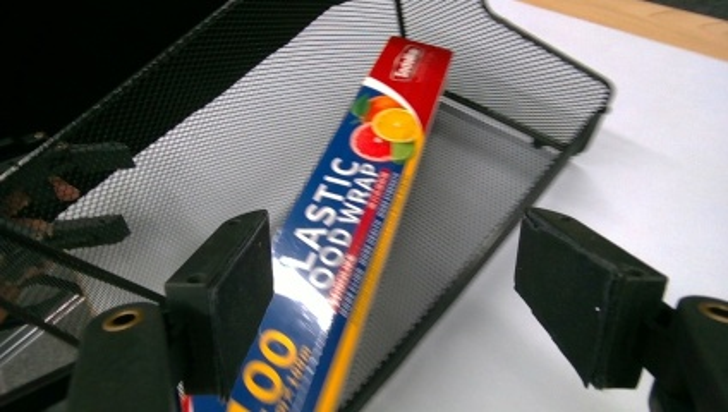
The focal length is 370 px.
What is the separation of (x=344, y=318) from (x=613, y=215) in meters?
0.218

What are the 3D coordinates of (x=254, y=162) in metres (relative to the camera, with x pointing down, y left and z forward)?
(-0.043, 0.106, 0.367)

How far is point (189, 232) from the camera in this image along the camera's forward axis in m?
0.339

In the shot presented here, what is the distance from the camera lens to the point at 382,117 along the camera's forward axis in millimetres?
231

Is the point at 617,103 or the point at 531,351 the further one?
the point at 617,103

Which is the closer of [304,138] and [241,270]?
[241,270]

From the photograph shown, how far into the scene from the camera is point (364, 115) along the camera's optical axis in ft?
0.759

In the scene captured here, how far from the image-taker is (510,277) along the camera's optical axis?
25.6cm

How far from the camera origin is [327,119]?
0.375 meters

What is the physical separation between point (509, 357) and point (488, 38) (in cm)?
21.7

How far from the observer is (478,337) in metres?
0.241

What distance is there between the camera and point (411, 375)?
0.239 meters

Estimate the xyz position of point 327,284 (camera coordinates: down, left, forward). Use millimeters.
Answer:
(34, 16, 162)

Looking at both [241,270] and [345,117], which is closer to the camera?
[241,270]

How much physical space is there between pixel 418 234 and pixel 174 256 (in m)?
0.214

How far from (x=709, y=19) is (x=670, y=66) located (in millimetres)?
92

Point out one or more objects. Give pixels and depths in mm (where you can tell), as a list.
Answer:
- box [361, 198]: 191 mm
- basket [213, 110]

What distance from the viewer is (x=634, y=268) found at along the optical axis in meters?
0.068
